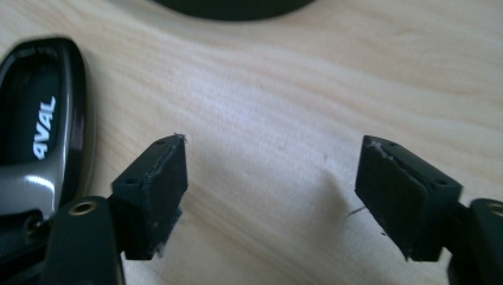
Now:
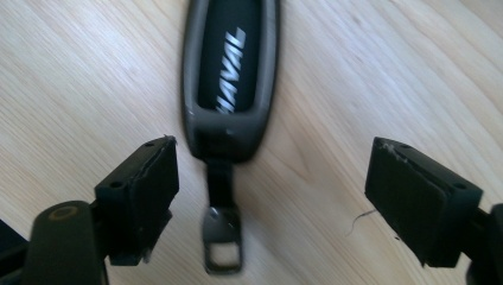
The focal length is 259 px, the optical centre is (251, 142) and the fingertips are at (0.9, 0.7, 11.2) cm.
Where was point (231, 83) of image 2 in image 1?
[44, 143]
